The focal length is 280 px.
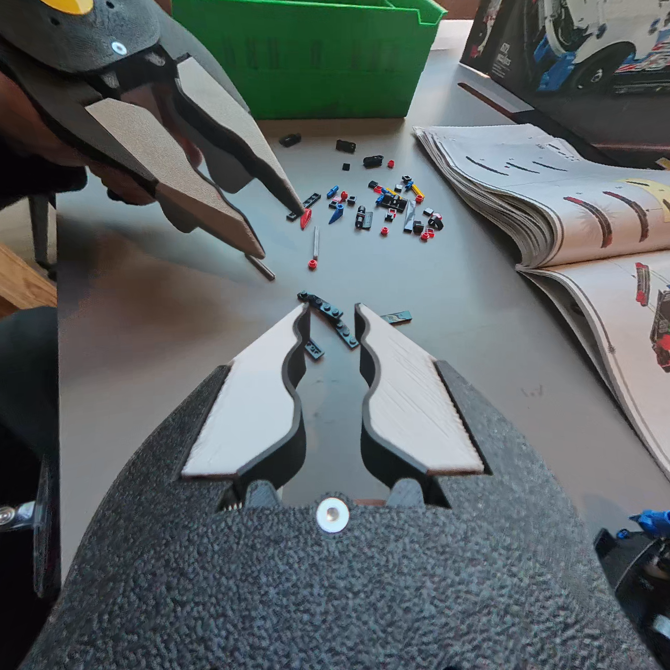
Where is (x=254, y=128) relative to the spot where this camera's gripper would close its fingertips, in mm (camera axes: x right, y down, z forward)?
(-50, -116, 24)

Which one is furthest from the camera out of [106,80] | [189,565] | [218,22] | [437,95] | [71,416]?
[437,95]

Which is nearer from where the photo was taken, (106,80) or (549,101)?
(106,80)

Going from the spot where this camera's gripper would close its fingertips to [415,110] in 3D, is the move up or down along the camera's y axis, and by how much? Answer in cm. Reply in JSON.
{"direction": "up", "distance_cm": 31.3}

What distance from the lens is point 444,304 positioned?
226 millimetres

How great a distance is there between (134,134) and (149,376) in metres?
0.13

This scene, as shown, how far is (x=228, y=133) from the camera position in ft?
0.56

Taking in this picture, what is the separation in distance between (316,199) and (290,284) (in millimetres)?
110

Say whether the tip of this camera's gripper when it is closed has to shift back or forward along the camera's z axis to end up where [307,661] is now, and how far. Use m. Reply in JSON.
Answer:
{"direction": "back", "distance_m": 0.116}

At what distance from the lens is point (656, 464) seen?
0.565ft

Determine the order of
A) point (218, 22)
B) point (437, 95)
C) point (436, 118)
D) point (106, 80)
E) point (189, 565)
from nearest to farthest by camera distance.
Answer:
point (189, 565) → point (106, 80) → point (218, 22) → point (436, 118) → point (437, 95)

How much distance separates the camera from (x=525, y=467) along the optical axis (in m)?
0.06

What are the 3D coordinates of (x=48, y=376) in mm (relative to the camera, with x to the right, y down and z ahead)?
(-281, 41, 275)

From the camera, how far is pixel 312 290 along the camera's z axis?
8.78 inches

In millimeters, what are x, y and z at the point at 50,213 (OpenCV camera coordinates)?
(-1179, -505, 1165)

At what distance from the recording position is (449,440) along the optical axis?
0.230 ft

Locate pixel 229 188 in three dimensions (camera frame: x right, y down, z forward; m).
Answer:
(-0.082, -0.114, 0.218)

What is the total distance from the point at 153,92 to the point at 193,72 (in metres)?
0.03

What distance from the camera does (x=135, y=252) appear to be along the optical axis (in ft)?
0.75

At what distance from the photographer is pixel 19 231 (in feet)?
3.58

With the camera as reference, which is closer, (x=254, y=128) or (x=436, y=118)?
(x=254, y=128)

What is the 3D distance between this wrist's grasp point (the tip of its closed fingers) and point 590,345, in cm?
19.7

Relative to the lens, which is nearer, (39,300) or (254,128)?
(254,128)

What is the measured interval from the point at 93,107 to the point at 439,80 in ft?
1.84

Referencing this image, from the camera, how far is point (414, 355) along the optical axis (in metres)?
0.10

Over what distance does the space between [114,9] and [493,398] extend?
0.30m

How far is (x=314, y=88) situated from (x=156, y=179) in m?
0.30
